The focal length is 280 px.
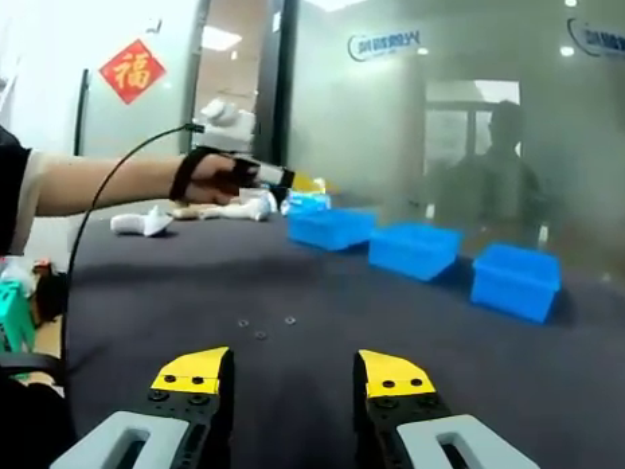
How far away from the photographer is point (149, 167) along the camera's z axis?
0.32m

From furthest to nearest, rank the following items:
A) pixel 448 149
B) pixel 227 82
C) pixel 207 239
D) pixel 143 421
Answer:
pixel 227 82 > pixel 448 149 > pixel 207 239 > pixel 143 421

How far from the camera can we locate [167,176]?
333mm

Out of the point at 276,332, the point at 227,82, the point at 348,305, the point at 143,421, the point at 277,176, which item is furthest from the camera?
the point at 227,82

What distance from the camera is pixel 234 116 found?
1.181 ft

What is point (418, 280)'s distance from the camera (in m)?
0.39

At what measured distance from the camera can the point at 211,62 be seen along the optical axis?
148.9 cm

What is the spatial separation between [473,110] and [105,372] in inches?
29.50

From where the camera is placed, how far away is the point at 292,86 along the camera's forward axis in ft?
3.08

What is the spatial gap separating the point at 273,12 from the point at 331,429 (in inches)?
49.02

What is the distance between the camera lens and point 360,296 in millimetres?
333

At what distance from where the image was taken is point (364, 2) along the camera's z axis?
0.66m

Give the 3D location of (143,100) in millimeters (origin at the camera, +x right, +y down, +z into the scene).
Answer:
(-1032, -817, 1378)

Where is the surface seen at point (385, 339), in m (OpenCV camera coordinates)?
(0.067, 0.096, 0.242)

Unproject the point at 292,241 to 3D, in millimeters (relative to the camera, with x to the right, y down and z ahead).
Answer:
(-39, 13, 562)

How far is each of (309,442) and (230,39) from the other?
182.8 centimetres

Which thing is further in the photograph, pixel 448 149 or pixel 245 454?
pixel 448 149

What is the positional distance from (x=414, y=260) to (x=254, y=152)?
81.4 centimetres

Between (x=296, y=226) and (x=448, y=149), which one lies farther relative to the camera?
(x=448, y=149)

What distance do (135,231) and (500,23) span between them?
942 mm

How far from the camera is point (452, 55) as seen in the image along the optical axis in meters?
0.53

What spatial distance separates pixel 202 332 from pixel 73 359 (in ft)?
0.39

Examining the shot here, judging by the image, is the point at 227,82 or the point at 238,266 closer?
the point at 238,266
